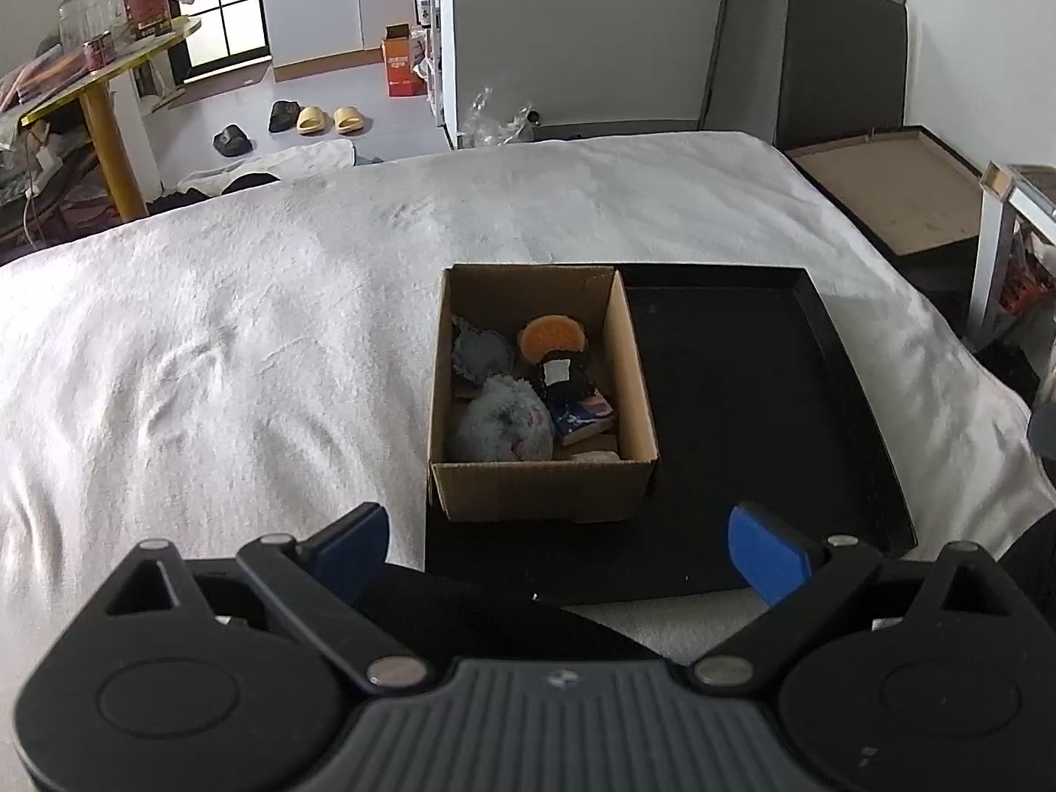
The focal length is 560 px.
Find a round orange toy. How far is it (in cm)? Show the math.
Position in the image: (548, 334)
Edges: (518, 346), (583, 327)
Size in the image = √((583 − 518)² + (346 − 327)²) = 68 px
Real size ≈ 5.7 cm
Depth = focal length × real size / size in the image = 560 × 5.7 / 68 = 46.9 cm
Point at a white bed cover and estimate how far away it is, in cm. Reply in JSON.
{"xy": [214, 374], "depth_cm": 48.3}
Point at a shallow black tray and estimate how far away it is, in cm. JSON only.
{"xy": [760, 412], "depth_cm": 47.7}
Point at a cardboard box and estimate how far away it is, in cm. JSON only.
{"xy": [493, 296], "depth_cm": 45.7}
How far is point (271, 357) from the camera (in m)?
0.50
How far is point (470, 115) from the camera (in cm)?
150.2
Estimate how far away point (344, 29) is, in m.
2.08
